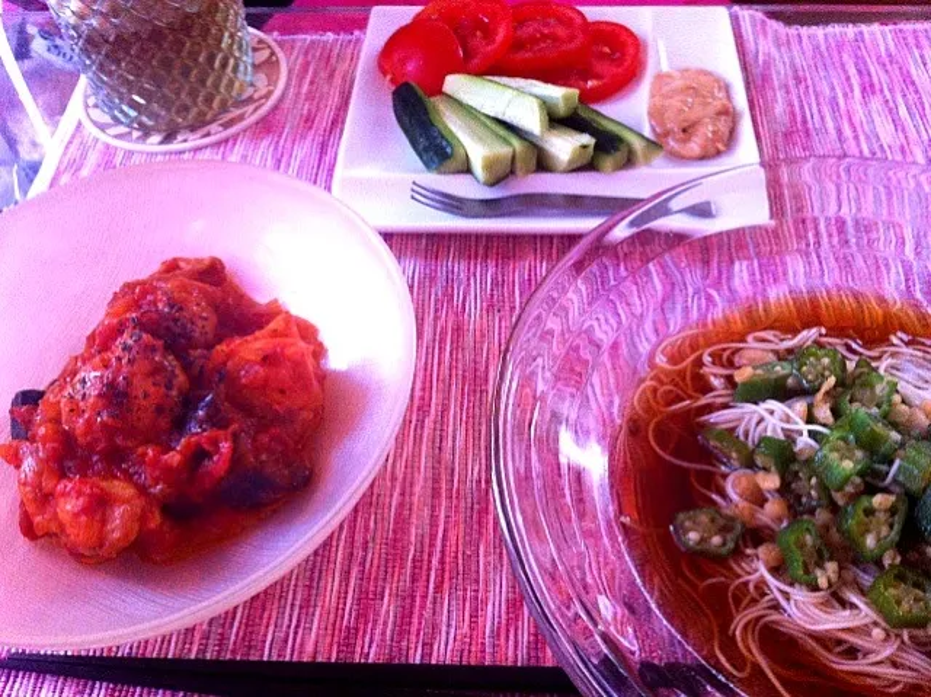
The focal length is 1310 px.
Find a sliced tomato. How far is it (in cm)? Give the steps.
Position in the image: (602, 63)
Edge pixels: (565, 86), (634, 34)
Span in pixels = √((634 − 565)² + (86 − 34)²) = 86 px
Real span ≈ 5.1 cm
Distance = focal length × real span / span in pixels = 1310 × 5.1 / 86 = 77.7 cm
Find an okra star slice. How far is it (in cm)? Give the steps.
Position in the image: (707, 531)
Edge pixels: (672, 527), (739, 537)
Span in pixels = √((739 − 672)² + (537 − 527)²) = 68 px
Real span ≈ 2.9 cm
Distance = focal length × real span / span in pixels = 1310 × 2.9 / 68 = 55.9 cm
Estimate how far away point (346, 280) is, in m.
0.615
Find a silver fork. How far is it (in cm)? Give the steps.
Position in the image: (536, 205)
Edge pixels: (410, 197), (716, 211)
Span in pixels = √((716 − 410)² + (211 − 197)²) = 306 px
Real span ≈ 15.9 cm
Distance = focal length × real span / span in pixels = 1310 × 15.9 / 306 = 68.1 cm
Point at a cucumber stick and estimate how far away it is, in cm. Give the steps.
Position in the image: (499, 102)
Edge pixels: (444, 80), (549, 122)
Span in pixels = √((549 − 444)² + (122 − 80)²) = 113 px
Real span ≈ 6.3 cm
Distance = focal length × real span / span in pixels = 1310 × 6.3 / 113 = 73.0 cm
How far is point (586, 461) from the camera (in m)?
0.572
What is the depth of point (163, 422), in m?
0.553
